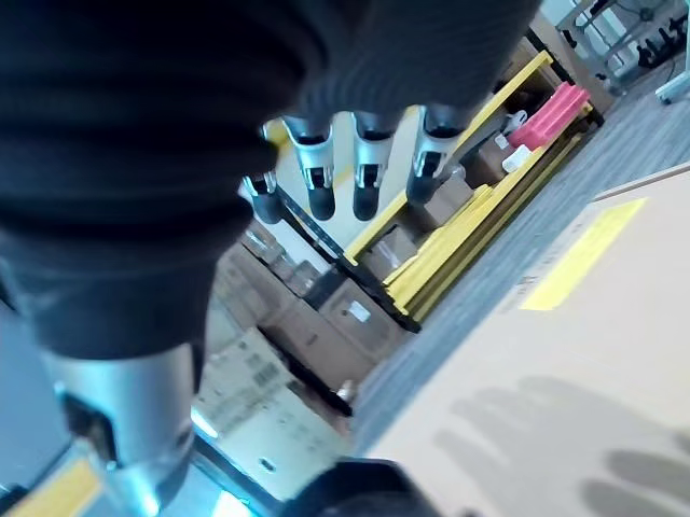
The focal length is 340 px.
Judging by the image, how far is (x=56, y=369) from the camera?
0.08 meters

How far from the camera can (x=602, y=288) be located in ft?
0.65

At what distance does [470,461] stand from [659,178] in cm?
24.0

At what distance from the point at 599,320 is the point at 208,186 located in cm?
20.6

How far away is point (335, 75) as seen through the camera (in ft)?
0.25

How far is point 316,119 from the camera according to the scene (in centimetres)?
9.7

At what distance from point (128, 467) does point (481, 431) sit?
0.542 feet

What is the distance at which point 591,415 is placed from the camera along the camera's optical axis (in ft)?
0.47

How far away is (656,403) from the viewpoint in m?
0.13

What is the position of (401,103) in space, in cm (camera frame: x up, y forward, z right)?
(4.7, 9.3, 2.0)

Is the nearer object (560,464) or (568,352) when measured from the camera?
(560,464)

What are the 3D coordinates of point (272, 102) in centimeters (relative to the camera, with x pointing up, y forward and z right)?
(3.1, 6.2, -1.0)

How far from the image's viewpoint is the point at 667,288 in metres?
0.16

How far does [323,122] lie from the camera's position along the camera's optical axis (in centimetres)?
10.4

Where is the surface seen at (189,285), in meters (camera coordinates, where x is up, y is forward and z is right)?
(-0.003, 0.083, -0.034)

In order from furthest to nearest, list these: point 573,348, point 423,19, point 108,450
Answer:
point 573,348
point 108,450
point 423,19

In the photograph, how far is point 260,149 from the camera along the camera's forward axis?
67 millimetres

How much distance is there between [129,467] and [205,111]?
112mm

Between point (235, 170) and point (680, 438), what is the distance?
16.3 cm

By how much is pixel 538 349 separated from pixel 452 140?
14.2cm

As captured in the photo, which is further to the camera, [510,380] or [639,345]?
[510,380]

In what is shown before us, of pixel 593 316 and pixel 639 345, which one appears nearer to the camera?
pixel 639 345

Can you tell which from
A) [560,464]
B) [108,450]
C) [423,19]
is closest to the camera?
[423,19]
